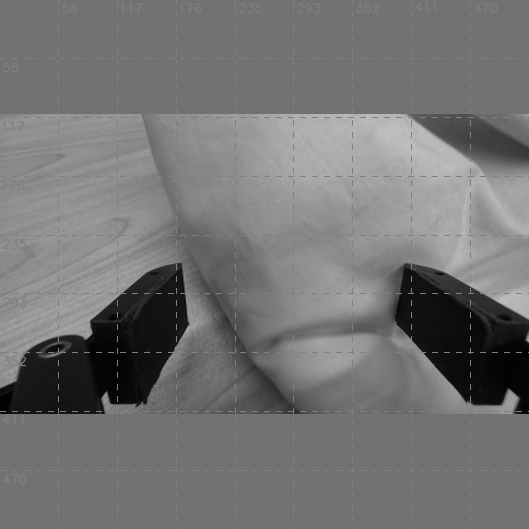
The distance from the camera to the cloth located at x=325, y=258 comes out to nine centimetres.
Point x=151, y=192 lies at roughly fifteen centimetres from the camera.
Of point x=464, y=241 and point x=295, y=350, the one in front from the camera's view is point x=295, y=350.
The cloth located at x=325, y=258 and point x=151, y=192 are eleven centimetres apart.
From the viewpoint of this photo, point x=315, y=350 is eight centimetres away.
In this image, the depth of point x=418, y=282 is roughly eight centimetres.
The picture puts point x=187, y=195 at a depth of nine centimetres.
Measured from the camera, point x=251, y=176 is eight centimetres away.
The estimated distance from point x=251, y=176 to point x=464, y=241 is nine centimetres.
